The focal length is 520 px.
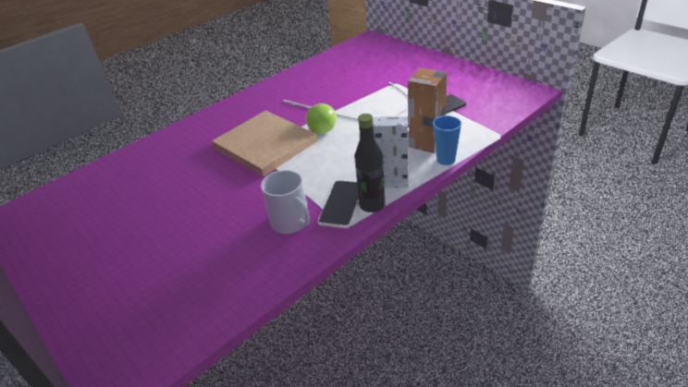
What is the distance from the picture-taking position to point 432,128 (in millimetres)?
1276

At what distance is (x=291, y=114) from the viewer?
1.540 meters

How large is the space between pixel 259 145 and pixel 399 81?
52.0 cm

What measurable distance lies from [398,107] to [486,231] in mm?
783

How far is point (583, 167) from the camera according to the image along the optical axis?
259.6 centimetres

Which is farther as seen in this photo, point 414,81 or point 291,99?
point 291,99

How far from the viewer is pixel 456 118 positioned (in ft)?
4.072

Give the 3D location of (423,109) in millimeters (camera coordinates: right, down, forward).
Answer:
(192, -202, 1254)

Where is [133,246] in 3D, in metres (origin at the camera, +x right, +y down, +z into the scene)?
(-0.467, 0.117, 1.161)

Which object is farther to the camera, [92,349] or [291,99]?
[291,99]

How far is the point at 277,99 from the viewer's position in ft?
5.305

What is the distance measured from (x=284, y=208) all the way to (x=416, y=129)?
0.413 m

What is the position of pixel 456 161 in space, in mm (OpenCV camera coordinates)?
(276, -80, 1288)

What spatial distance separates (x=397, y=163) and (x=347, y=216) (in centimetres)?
16.5

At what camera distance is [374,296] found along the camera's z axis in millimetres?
2102

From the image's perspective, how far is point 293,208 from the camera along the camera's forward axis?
1.107m

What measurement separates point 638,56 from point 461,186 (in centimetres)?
120.1

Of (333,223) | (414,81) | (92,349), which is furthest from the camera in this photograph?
(414,81)

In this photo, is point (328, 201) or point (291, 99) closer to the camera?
point (328, 201)

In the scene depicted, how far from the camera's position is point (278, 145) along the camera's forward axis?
53.87 inches

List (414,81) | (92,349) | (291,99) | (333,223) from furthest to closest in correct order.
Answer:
(291,99)
(414,81)
(333,223)
(92,349)

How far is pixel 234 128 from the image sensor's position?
4.768 feet

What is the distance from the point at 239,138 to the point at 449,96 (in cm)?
61.3
